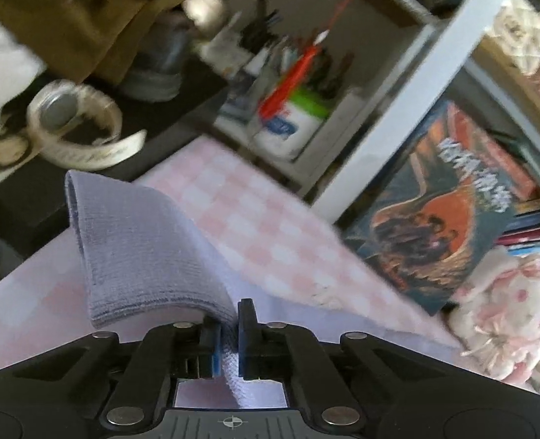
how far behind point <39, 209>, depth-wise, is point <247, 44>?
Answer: 350 mm.
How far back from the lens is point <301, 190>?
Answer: 512 mm.
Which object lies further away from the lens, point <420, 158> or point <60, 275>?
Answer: Point <420, 158>.
